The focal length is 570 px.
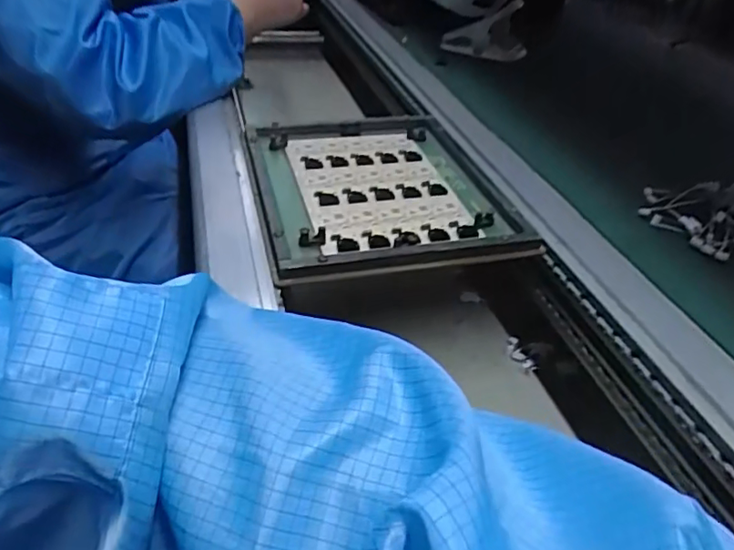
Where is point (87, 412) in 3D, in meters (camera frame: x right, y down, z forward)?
(-0.084, 0.041, 0.170)

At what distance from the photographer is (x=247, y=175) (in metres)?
0.493

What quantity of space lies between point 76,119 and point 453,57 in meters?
0.481

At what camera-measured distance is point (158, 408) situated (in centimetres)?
18.6

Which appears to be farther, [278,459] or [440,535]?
[278,459]

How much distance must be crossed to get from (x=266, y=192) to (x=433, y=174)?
15.3 centimetres

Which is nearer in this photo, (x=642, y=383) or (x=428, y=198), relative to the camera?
(x=642, y=383)

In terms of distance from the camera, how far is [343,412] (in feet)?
0.659

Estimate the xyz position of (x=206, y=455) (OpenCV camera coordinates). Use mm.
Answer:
(-56, 63, 196)

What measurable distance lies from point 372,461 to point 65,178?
2.174 feet

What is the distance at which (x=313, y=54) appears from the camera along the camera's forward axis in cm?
106.7

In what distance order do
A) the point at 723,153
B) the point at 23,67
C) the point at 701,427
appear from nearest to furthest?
the point at 701,427 < the point at 23,67 < the point at 723,153

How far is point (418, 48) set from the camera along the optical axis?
84.3cm

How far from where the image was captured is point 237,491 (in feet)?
0.617

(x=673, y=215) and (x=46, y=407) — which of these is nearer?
(x=46, y=407)

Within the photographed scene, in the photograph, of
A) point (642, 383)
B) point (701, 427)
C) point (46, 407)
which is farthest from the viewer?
point (642, 383)

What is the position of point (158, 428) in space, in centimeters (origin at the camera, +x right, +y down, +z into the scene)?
(-6.8, 5.0, 18.5)

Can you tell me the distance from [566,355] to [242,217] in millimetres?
287

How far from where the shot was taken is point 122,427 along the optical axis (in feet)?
0.573

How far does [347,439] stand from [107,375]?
8.1 cm

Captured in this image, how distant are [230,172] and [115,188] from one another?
32.4cm

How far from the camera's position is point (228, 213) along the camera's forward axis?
1.488ft

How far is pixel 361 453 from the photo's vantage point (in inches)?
7.75
